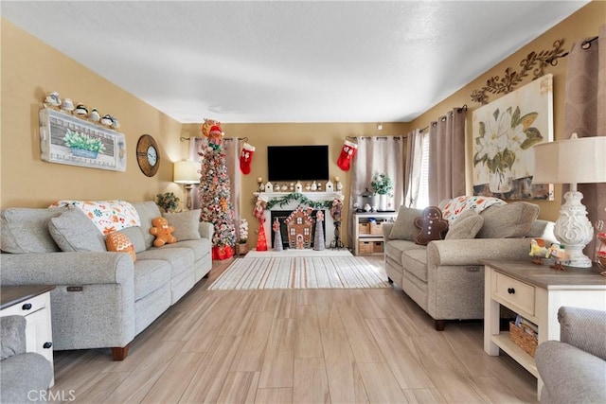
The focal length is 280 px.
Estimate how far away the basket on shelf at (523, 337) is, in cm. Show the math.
Edges: (509, 325), (536, 347)
Actual span ≈ 21.8 cm
Span in pixels = √((536 - 509)² + (347 - 325)²) = 35 px
Distance from the camera = focal length · actual span / span in pixels = 280 · 21.8 / 35 = 174.4 cm
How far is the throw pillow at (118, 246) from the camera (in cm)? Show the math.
Edges: (104, 240), (136, 253)
Actual span ≈ 30.4 cm
Span in pixels = √((136 - 104)² + (253 - 240)²) = 35 px
Distance from the camera = focal length · actual span / span in pixels = 280 · 30.4 / 35 = 243.2 cm
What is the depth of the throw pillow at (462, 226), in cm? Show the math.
Edges: (449, 225), (482, 225)
Actual span ≈ 28.7 cm
Span in pixels = 482 - 449 = 33 px
Distance from the camera = focal length · actual span / span in pixels = 280 · 28.7 / 33 = 243.5 cm
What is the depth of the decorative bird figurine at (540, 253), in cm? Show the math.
Edges: (539, 238), (539, 264)
Actual span ≈ 17.6 cm
Span in pixels = 264 - 238 = 26 px
Distance from the camera = focal length · actual span / span in pixels = 280 · 17.6 / 26 = 189.5 cm
